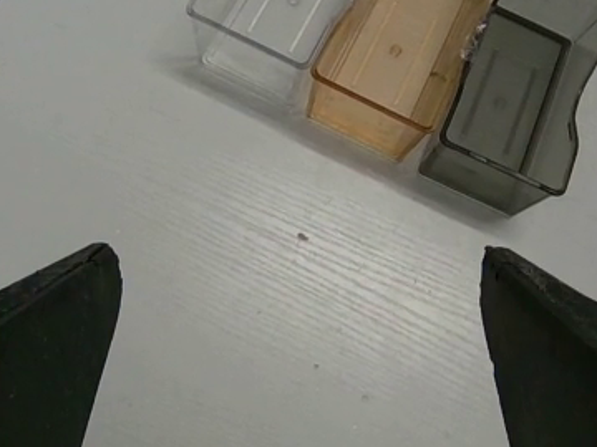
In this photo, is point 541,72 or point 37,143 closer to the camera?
point 37,143

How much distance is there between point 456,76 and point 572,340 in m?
0.34

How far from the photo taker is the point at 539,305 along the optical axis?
10.6 cm

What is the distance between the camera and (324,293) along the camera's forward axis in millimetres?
408

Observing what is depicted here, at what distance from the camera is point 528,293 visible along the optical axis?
0.372ft

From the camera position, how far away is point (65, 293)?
0.12 metres

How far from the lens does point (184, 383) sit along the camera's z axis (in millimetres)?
388

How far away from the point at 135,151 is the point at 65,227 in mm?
64

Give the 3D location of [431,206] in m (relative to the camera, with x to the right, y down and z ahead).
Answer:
(0.088, -0.012, 0.428)

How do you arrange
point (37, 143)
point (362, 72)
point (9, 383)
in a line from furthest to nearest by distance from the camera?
point (362, 72), point (37, 143), point (9, 383)

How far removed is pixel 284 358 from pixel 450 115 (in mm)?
175

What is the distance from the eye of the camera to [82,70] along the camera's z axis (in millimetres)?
428

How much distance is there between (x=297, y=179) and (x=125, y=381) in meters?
0.16

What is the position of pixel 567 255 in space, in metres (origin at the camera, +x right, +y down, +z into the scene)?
(0.180, 0.021, 0.429)

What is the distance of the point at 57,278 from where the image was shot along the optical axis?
12.0 centimetres

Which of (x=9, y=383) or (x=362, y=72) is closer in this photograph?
(x=9, y=383)

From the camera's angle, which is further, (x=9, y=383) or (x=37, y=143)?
(x=37, y=143)

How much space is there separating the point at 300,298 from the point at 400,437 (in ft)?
0.33

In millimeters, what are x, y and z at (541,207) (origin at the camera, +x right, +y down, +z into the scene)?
(165, -11, 436)

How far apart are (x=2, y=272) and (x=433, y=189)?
0.27 meters

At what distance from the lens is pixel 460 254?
423 millimetres

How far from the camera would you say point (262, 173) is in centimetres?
42.3

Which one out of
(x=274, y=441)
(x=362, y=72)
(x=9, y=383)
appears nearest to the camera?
(x=9, y=383)
